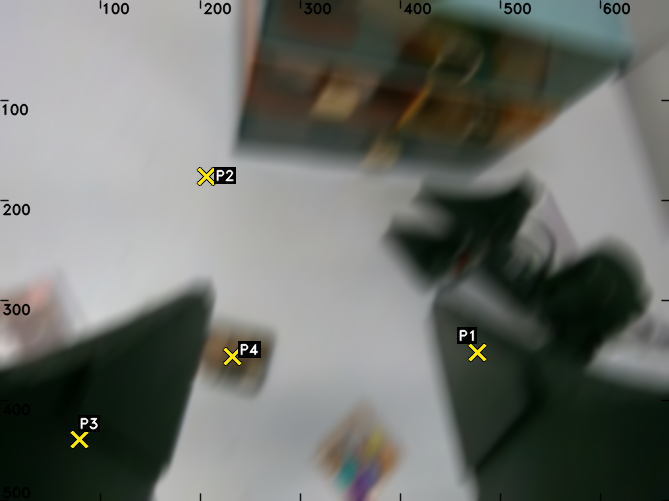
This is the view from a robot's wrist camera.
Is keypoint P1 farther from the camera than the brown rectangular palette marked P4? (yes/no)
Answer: no
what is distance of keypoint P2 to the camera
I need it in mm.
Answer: Keypoint P2 sits about 448mm away.
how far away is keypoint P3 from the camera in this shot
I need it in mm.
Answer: Looks like 75mm.
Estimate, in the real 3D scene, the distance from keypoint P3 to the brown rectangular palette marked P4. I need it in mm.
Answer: approx 332mm
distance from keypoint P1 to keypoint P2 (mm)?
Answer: Looks like 404mm.
